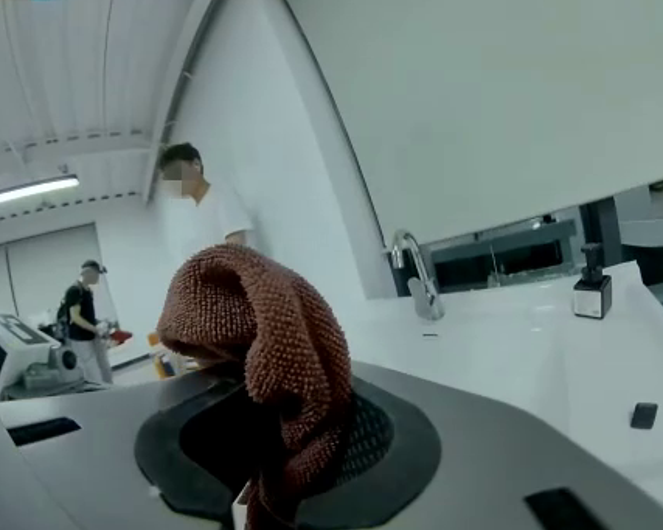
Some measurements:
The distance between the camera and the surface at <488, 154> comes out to five hundred ninety-eight millimetres.
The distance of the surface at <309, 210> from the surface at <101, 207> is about four thousand seventy-nine millimetres.
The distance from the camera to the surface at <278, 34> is seven hundred fifty millimetres.
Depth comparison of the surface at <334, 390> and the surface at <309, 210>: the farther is the surface at <309, 210>.
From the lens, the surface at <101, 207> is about two thousand six hundred forty-three millimetres away.
